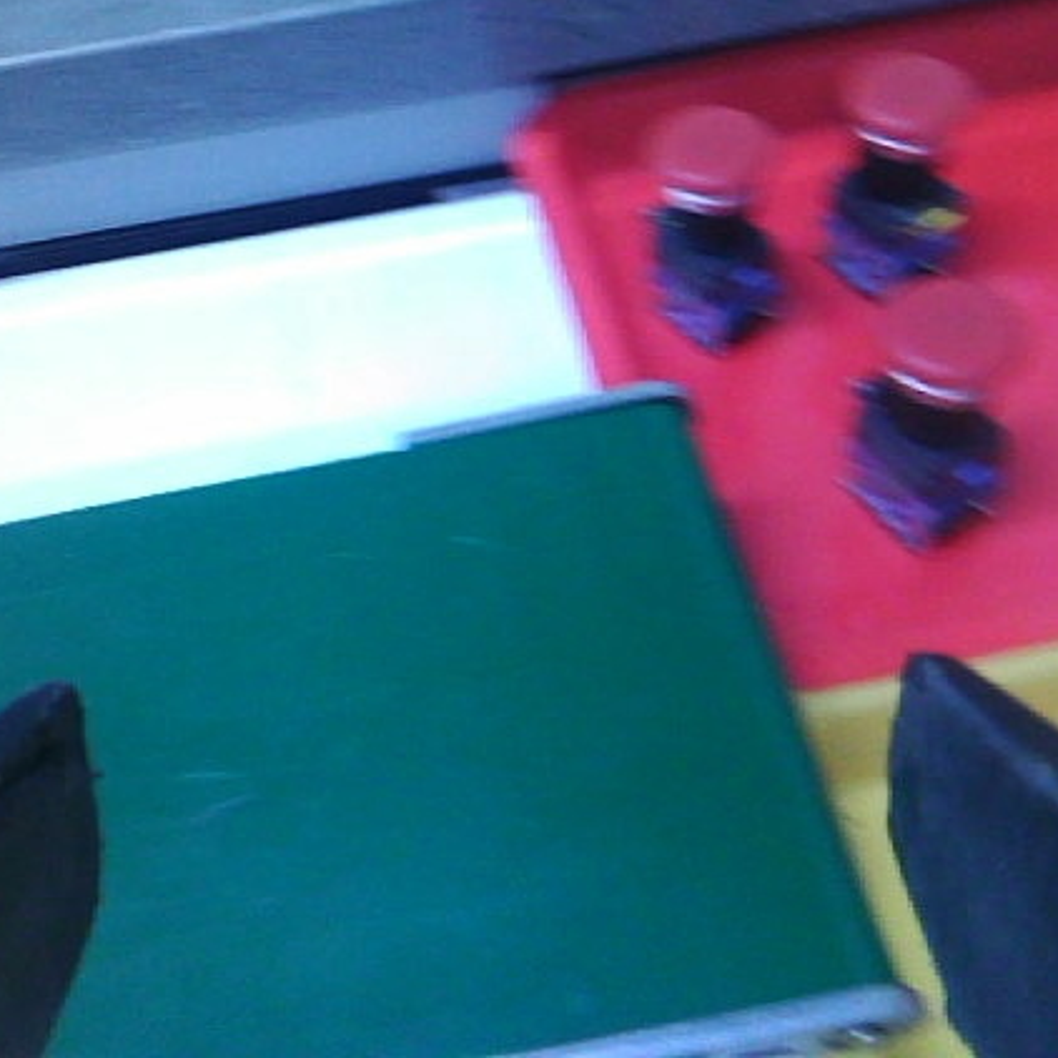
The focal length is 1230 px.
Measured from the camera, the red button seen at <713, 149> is 37.5 cm away.
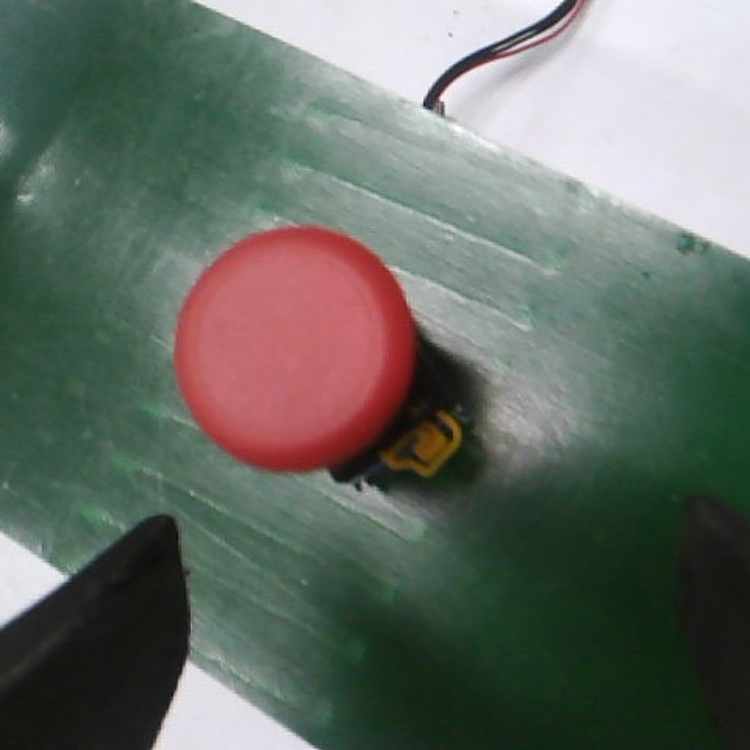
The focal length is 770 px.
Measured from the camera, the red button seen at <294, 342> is 11.7 cm away.
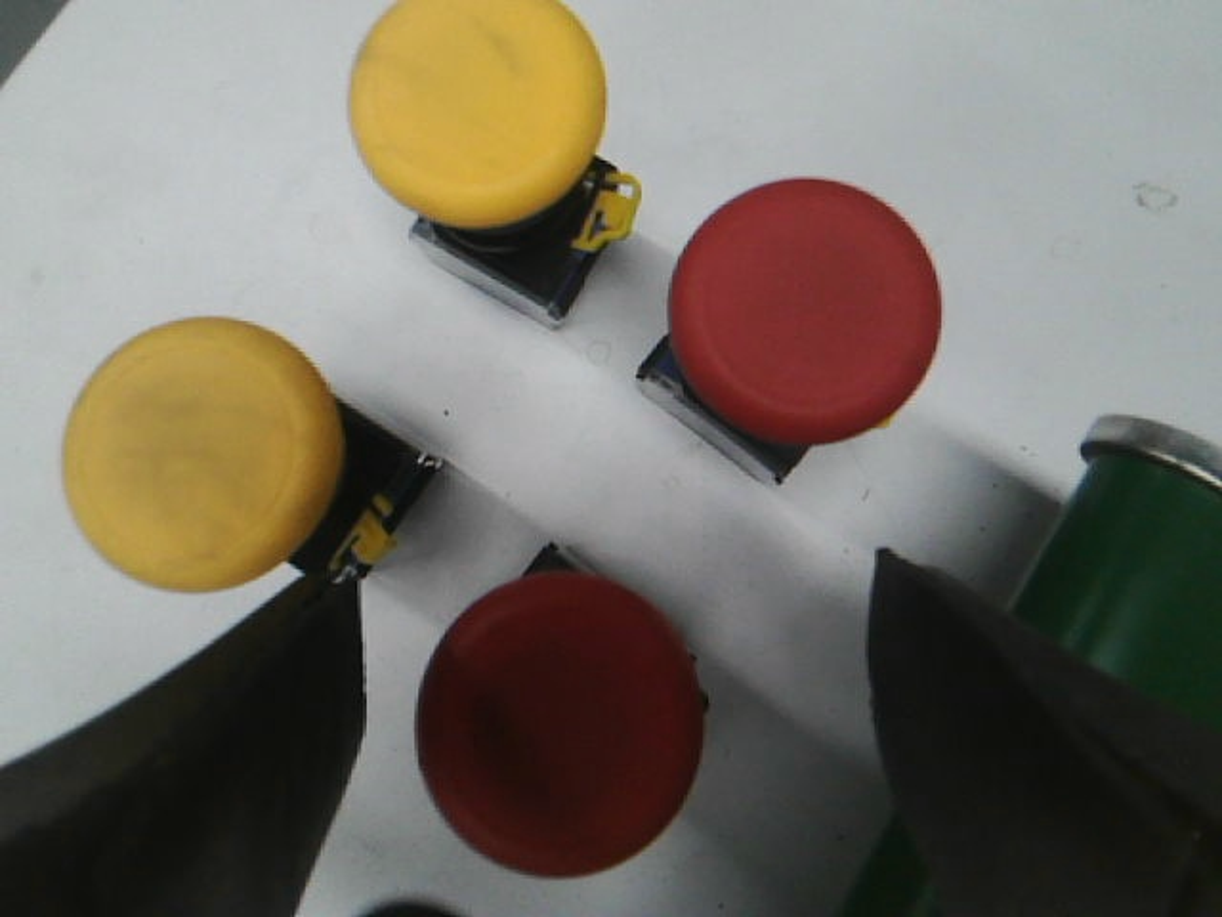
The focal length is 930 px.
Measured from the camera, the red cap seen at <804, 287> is 13.3 cm away.
